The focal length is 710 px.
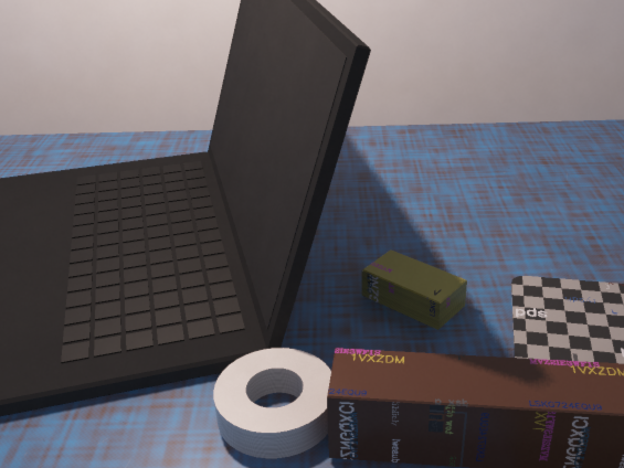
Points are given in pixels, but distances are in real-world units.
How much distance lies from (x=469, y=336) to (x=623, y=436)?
0.433 feet

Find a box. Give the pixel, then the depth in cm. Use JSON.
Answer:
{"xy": [519, 414], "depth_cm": 33.8}

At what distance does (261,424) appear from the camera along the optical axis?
37.2 cm

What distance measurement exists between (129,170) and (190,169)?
2.20 inches

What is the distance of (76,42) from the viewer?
2.844ft

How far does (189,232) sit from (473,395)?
28.8cm

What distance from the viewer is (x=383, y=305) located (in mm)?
487

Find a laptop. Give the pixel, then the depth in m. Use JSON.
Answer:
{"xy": [150, 237], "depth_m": 0.554}

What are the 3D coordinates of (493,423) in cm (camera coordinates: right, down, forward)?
(8.8, 9.2, 34.4)

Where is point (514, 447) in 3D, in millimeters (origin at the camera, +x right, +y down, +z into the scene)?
(100, 106, 350)

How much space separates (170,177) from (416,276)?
272mm

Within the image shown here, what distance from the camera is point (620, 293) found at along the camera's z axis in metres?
0.485

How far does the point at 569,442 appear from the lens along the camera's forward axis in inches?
13.51

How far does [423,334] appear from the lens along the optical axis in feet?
1.505

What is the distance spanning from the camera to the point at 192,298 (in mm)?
482

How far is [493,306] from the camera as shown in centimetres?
48.2
